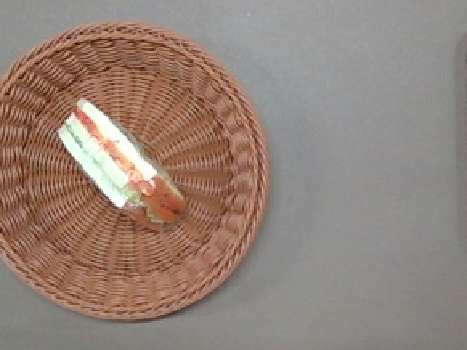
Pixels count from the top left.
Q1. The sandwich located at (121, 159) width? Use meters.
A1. 0.053m

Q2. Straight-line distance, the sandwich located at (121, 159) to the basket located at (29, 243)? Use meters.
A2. 0.157m

